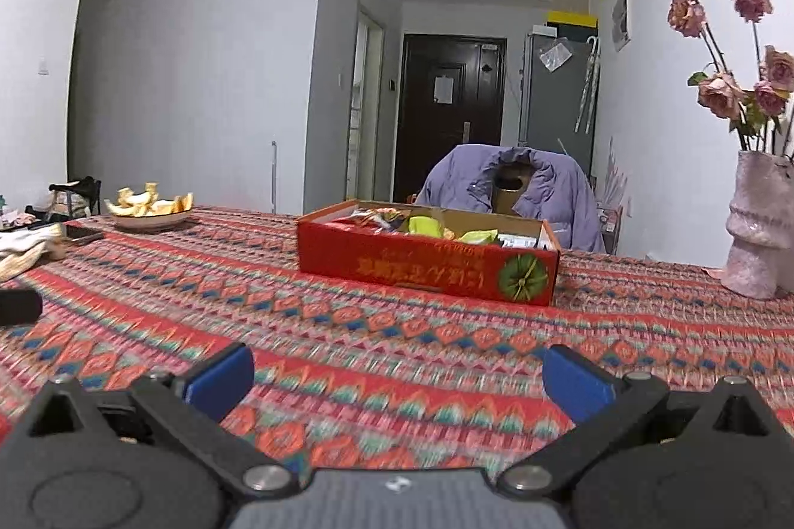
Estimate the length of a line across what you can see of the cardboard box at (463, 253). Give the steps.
Physical size ~ 31.9 cm
Opposite edges: (297, 235), (557, 264)
Apparent size = sqrt((557 - 297)**2 + (264 - 235)**2) = 262 px
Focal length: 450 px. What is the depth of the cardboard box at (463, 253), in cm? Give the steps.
Depth = focal length * physical size / apparent size = 450 * 31.9 / 262 = 54.8 cm
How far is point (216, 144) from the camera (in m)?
3.147
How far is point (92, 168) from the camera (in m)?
3.541
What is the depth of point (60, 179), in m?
2.290
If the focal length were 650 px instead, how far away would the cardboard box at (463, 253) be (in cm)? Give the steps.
Depth = focal length * physical size / apparent size = 650 * 31.9 / 262 = 79.1 cm
